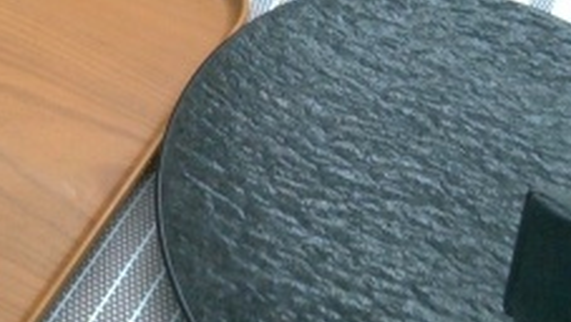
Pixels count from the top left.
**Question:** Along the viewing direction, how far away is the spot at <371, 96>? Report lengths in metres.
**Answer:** It's 0.235 m away.

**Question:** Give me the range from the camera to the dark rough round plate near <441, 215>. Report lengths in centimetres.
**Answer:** I'd say 21.4 cm.

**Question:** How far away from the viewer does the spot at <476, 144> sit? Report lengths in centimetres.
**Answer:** I'd estimate 23.1 cm.

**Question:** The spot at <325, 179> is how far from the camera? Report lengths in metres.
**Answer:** It's 0.214 m away.

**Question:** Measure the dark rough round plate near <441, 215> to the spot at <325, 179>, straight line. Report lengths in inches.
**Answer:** That's roughly 1.7 in.

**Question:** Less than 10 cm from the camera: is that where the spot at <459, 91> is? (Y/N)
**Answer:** N

